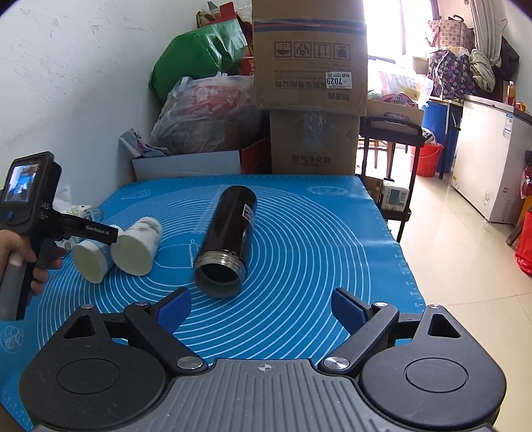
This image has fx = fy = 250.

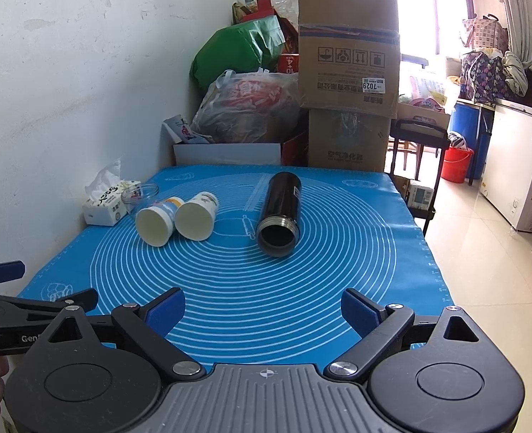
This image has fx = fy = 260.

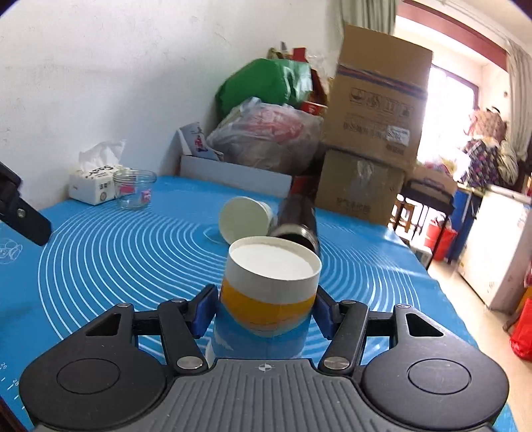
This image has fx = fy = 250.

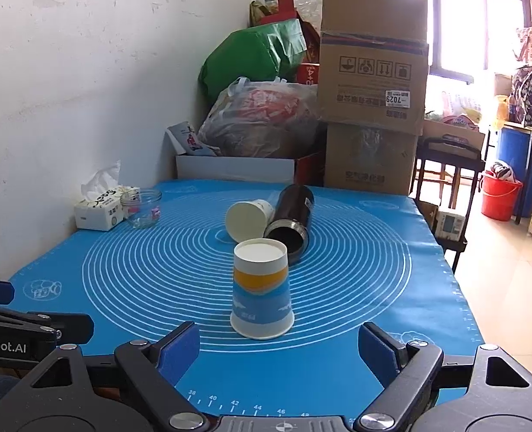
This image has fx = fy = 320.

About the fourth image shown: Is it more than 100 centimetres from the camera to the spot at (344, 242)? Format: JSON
{"value": false}
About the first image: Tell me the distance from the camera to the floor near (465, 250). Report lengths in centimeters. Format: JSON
{"value_cm": 101.0}
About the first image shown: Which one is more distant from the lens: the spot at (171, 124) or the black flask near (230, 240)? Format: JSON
{"value": "spot at (171, 124)"}
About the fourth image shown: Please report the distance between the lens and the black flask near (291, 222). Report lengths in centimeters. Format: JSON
{"value_cm": 43.2}
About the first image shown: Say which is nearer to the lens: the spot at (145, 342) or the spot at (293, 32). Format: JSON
{"value": "spot at (145, 342)"}
